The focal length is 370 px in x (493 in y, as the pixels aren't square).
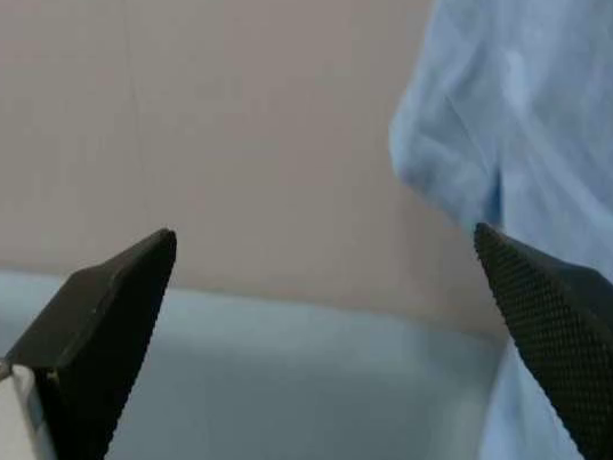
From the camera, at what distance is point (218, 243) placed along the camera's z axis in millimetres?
651

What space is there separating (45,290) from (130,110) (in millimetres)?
334

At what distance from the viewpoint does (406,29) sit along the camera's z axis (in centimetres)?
53.0

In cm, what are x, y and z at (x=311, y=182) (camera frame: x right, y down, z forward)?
(0.6, -5.8, 60.0)

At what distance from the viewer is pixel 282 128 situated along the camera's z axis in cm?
58.6

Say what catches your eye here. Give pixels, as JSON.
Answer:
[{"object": "shirt", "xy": [553, 104]}]

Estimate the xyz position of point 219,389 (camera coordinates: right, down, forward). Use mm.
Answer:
(-151, 208, 635)

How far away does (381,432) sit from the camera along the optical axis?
587mm

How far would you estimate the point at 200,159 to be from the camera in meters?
0.619

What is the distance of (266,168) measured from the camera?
23.87 inches

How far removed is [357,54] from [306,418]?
0.436 metres

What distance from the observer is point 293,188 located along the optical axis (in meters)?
0.608

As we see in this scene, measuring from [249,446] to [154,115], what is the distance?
0.456m

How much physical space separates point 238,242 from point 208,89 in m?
0.195

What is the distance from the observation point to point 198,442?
66.3 centimetres
